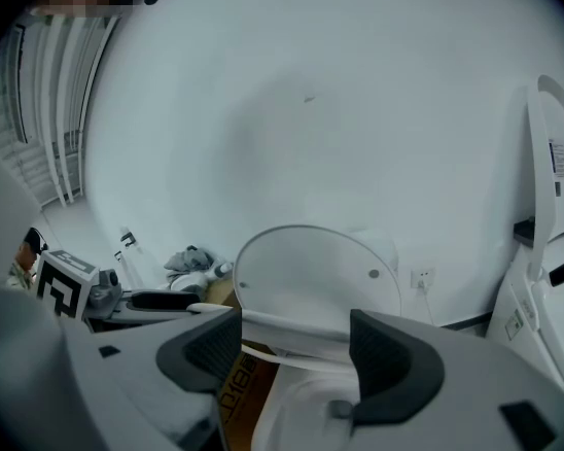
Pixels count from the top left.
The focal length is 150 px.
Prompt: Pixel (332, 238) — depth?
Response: around 21.7 cm

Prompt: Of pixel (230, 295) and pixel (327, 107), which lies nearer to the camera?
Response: pixel (327, 107)

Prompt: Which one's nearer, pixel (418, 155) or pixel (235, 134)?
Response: pixel (418, 155)

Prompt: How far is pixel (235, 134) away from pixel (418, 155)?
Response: around 50.2 cm

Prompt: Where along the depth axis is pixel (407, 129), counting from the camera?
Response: around 26.7 cm

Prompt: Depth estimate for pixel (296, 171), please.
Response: around 41.2 cm

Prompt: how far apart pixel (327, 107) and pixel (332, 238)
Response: around 32.3 cm

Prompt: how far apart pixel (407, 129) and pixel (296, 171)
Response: around 29.8 cm

